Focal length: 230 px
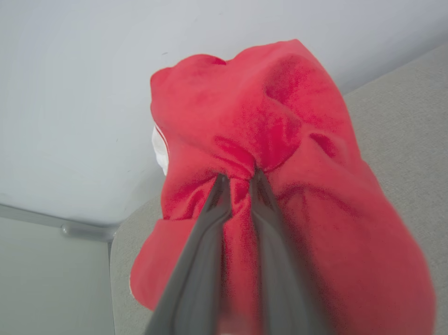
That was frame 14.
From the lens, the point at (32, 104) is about 17 inches away.
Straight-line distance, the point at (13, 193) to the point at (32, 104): 12 inches.
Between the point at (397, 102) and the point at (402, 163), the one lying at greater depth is the point at (397, 102).
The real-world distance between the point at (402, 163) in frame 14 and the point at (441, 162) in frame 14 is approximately 2 inches.
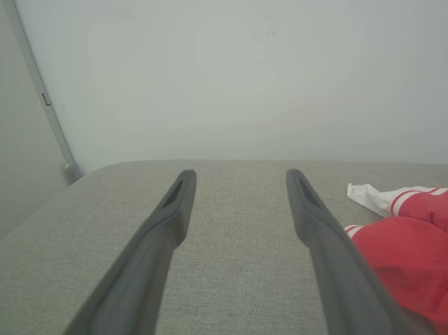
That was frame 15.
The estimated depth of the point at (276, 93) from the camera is 24 inches.
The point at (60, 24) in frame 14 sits 13 inches from the camera.
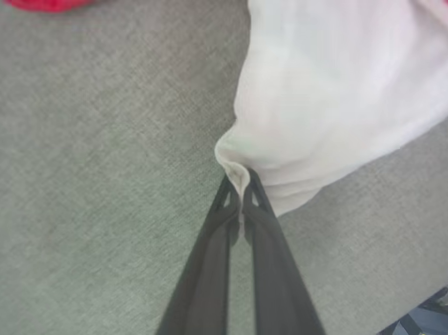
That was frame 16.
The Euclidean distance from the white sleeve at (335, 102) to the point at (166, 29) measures 3 inches.
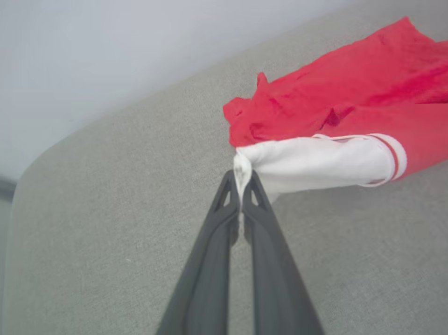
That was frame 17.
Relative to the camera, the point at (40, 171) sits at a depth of 16 inches.
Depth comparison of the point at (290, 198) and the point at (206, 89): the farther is the point at (206, 89).
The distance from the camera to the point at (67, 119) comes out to 24 inches.
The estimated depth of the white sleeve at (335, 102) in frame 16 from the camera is 4 inches.
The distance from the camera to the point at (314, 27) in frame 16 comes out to 3 inches.
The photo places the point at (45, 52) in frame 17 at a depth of 19 inches.
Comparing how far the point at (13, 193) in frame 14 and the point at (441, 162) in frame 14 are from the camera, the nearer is the point at (441, 162) in frame 14.
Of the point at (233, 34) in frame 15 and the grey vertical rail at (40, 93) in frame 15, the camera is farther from the grey vertical rail at (40, 93) in frame 15.
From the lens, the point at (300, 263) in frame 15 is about 10 inches away.
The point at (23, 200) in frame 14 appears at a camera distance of 24 inches.
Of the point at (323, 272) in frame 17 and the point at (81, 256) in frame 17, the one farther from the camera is the point at (81, 256) in frame 17.
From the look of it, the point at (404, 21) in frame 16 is 3 inches from the camera.
